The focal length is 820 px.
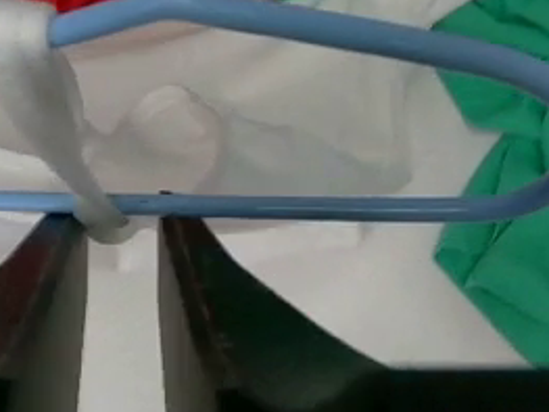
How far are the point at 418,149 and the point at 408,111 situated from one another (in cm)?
2.1

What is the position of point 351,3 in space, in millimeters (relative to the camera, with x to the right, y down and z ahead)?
(37, -100, 407)

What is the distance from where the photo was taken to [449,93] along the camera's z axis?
1.440ft

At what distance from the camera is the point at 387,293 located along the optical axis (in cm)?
41.9

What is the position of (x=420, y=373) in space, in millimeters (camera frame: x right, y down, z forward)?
(6, 7, 37)

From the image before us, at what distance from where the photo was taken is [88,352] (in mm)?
420

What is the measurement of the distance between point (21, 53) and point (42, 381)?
3.3 centimetres

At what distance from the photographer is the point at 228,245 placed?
42.7cm

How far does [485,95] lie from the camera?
1.414ft

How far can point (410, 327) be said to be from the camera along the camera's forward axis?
41.5cm

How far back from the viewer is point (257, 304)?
97 millimetres

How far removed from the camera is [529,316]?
1.332 feet

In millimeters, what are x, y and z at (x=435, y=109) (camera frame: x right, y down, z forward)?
(81, -50, 438)

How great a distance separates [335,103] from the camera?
41.9cm
